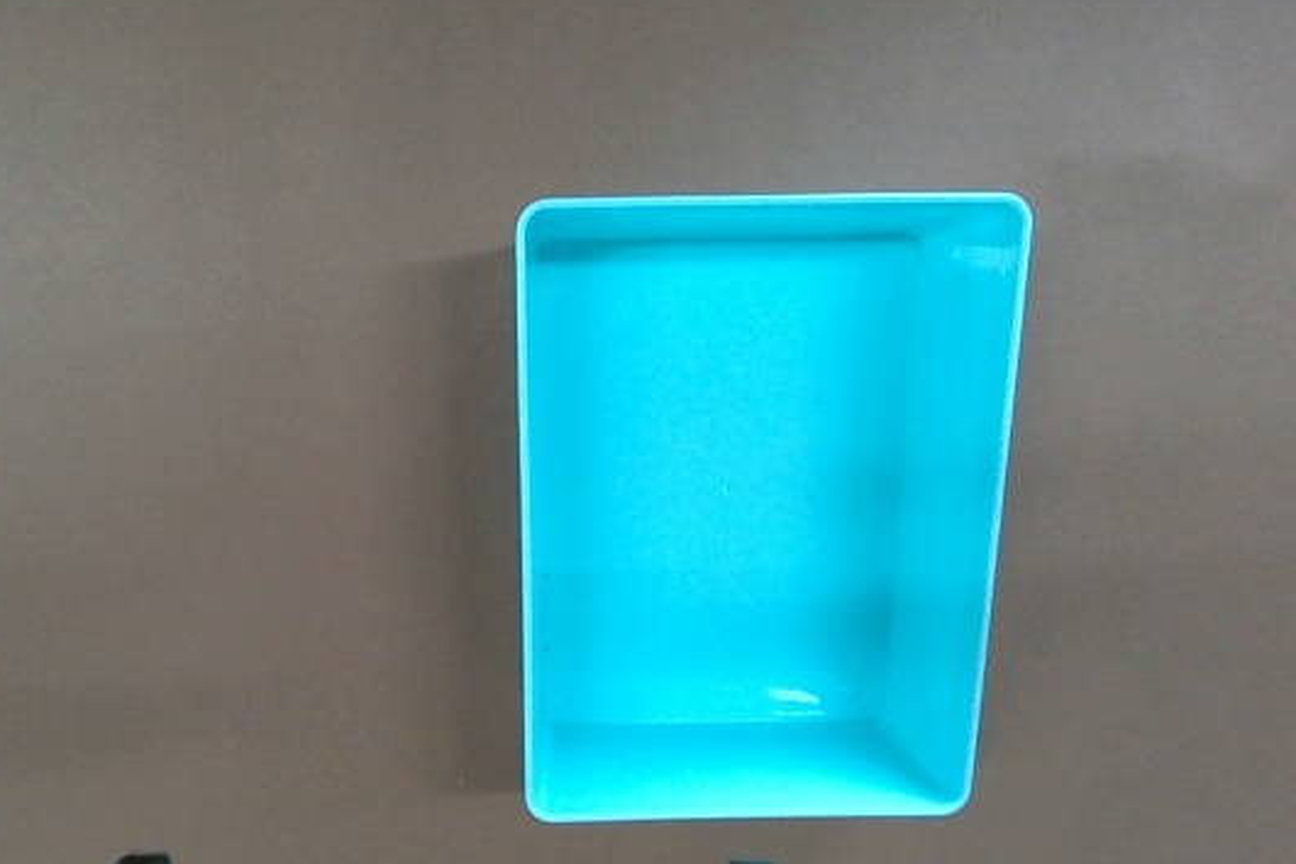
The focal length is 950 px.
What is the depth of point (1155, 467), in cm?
56.2
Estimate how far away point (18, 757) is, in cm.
60.9
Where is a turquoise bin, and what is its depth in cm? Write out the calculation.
Position in the image: (767, 381)
Endpoints: (523, 509), (1001, 503)
Apparent span = sqrt((1001 - 523)**2 + (509 - 503)**2) = 478 px
Physical span ~ 25.8 cm
Distance from the camera = focal length * physical span / apparent span = 950 * 25.8 / 478 = 51.3 cm
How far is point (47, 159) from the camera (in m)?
0.53
